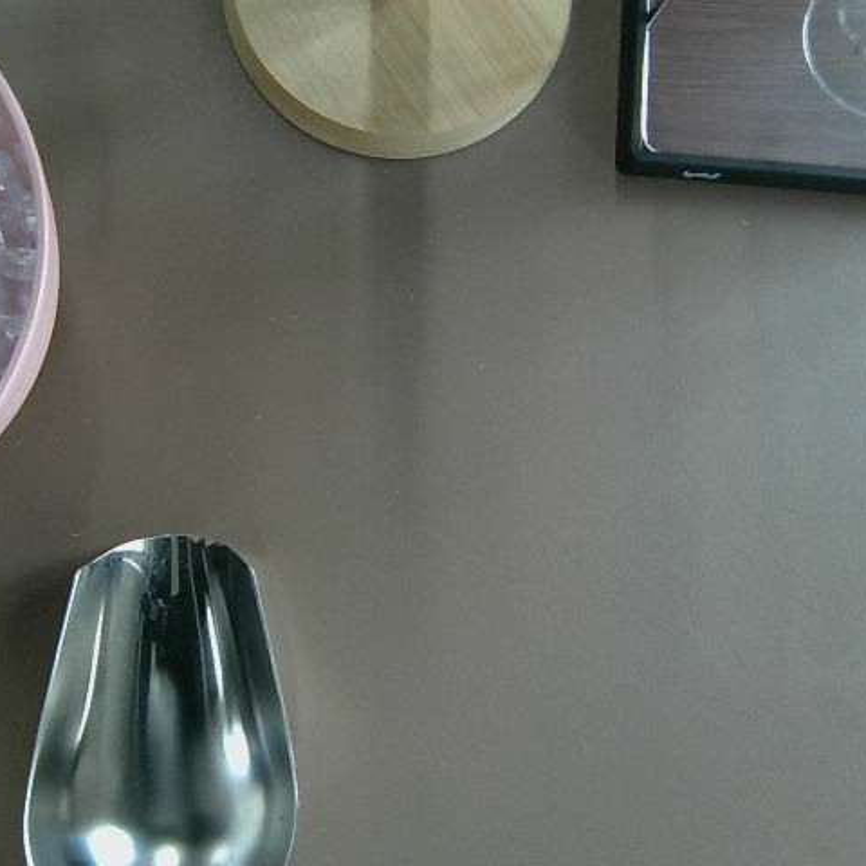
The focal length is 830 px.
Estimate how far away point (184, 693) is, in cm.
31.5
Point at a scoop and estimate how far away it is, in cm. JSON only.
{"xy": [165, 758], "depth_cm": 30.9}
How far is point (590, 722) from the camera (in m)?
0.343
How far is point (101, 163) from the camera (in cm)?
35.8
